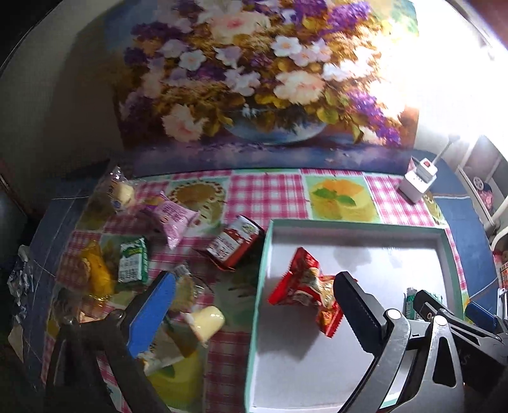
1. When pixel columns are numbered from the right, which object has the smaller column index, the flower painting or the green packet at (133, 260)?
the flower painting
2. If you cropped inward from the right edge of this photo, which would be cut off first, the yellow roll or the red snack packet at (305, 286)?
the red snack packet
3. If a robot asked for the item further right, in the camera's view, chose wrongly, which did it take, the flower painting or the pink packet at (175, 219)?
the pink packet
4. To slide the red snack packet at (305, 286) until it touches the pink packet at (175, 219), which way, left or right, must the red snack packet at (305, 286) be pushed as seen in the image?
left
